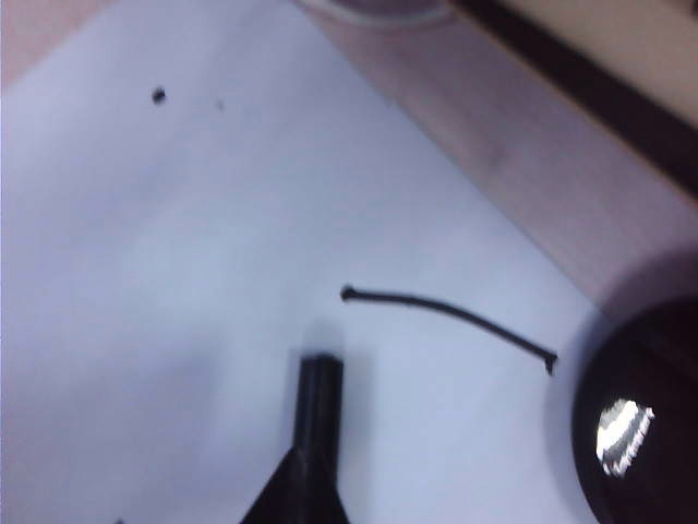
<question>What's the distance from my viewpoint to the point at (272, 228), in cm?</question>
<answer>Looks like 18.0 centimetres.</answer>
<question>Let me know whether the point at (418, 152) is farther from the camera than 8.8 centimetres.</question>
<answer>yes</answer>
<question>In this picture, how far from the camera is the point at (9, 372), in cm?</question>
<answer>Around 17.5 centimetres.</answer>
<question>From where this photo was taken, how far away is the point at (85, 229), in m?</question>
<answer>The point at (85, 229) sits about 0.180 metres away.</answer>
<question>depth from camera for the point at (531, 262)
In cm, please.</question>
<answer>It's about 18.0 centimetres away.</answer>
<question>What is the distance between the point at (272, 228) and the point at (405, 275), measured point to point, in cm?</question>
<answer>I'd say 5.1 centimetres.</answer>
